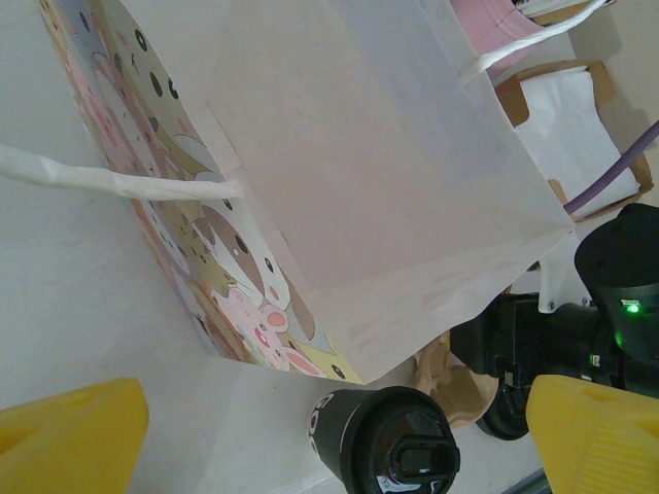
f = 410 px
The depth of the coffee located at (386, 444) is 10.4 in.
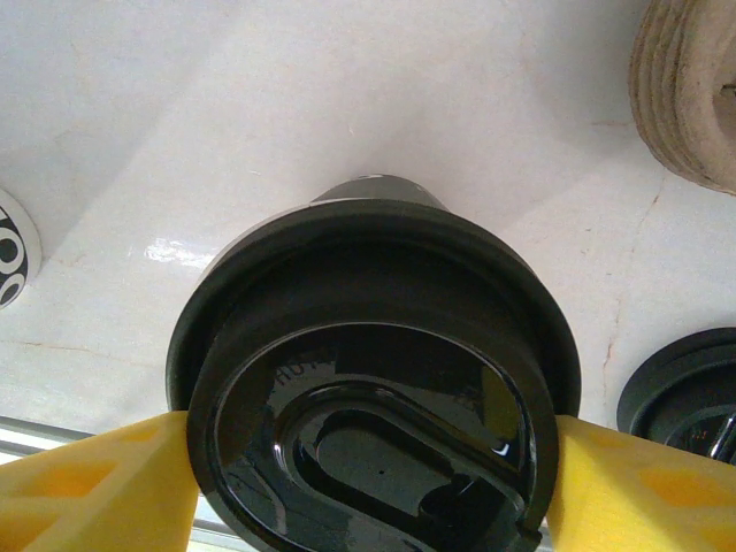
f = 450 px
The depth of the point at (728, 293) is 8.1 in.
